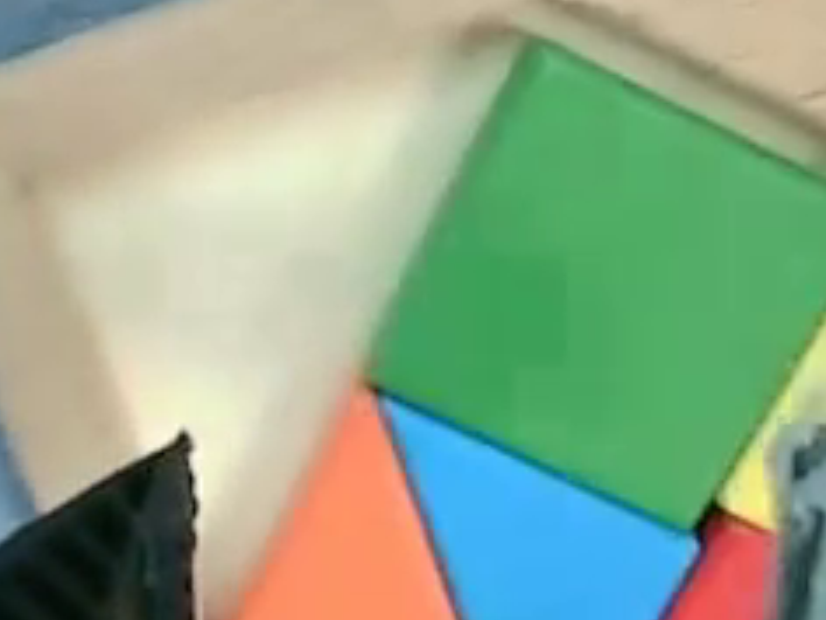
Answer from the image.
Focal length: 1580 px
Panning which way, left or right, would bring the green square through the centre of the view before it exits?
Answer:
Right
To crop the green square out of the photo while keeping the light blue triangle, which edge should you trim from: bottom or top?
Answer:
Top
